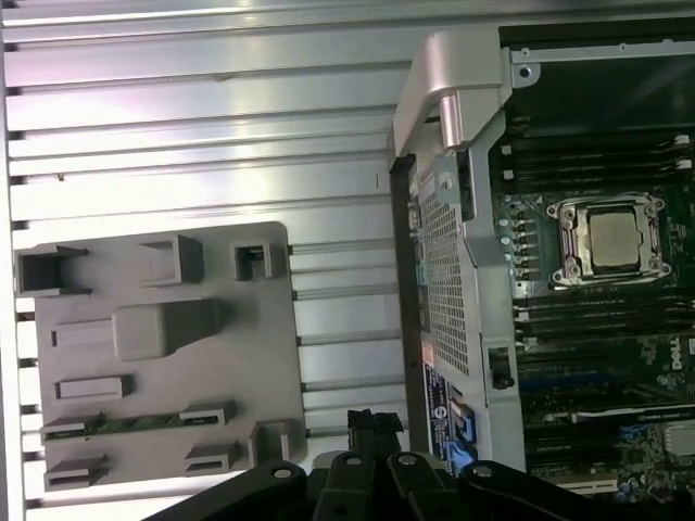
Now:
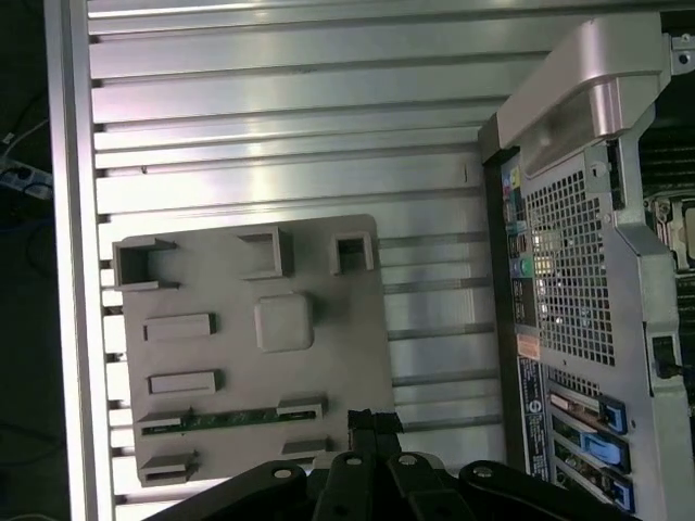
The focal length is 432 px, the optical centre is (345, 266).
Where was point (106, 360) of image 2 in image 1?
[20, 366]
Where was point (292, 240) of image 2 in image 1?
[202, 247]
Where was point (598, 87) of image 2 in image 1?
[445, 99]
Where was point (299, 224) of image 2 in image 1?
[206, 231]
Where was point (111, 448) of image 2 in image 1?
[23, 453]
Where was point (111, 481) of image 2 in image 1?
[22, 485]
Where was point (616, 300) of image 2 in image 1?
[467, 310]
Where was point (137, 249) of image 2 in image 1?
[41, 256]
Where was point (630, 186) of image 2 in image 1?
[480, 196]
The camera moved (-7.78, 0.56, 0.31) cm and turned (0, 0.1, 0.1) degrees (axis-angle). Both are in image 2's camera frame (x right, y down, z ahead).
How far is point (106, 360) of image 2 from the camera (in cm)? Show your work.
Same point in image 1: (20, 366)
Lens distortion: small
With the camera's turn undone = (20, 366) rotated by (0, -0.1, -0.1) degrees = (19, 367)
Shift in x = 19 − 106 = -87 px
Pixels from centre = 19 − 345 = -326 px
Depth = (focal length × move right − pixels from centre × move ahead) / shift = (432 × (-7.78) − (-326) × 0.31) / (-87) = (-3360.96 − (-101.06)) / (-87) = -3259.9 / (-87) = 37.5 cm
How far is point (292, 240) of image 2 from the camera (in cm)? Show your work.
Same point in image 1: (202, 247)
Lens distortion: small
With the camera's turn undone = (202, 247) rotated by (0, -0.1, -0.1) degrees = (201, 247)
Shift in x = 201 − 292 = -91 px
Pixels from centre = 201 − 345 = -144 px
Depth = (focal length × move right − pixels from centre × move ahead) / shift = (432 × (-7.78) − (-144) × 0.31) / (-91) = (-3360.96 − (-44.64)) / (-91) = -3316.32 / (-91) = 36.4 cm
